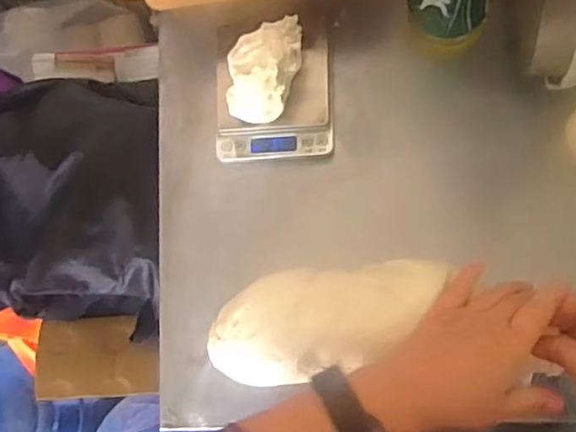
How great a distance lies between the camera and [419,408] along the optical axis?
365mm

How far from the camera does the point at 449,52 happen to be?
58.4 centimetres

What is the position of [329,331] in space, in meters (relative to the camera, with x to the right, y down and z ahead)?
(0.031, 0.089, 0.452)

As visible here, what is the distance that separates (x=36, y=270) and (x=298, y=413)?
0.349m

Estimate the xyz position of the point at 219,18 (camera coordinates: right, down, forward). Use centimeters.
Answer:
(-6.3, -17.6, 60.5)

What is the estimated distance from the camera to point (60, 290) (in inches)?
23.92

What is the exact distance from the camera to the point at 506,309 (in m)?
0.417

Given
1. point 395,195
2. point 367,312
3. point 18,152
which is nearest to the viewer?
point 367,312

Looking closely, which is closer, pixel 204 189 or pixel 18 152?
pixel 204 189

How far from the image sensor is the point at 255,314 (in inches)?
18.57

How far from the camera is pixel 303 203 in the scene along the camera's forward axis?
557mm

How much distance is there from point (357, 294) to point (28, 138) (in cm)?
44.2

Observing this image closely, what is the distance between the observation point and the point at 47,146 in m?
0.673

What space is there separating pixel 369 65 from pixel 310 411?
1.114ft

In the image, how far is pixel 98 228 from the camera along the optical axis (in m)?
0.611

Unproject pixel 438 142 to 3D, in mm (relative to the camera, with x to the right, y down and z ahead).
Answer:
(137, -62, 572)

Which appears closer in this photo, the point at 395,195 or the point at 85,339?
the point at 395,195

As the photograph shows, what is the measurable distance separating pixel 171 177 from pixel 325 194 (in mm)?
145

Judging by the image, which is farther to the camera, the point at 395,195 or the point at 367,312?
the point at 395,195

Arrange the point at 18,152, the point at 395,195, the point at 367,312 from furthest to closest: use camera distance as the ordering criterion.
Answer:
the point at 18,152 > the point at 395,195 > the point at 367,312

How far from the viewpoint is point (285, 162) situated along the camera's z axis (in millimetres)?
559

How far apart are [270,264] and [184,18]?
0.812 ft

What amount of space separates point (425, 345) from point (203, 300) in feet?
0.763
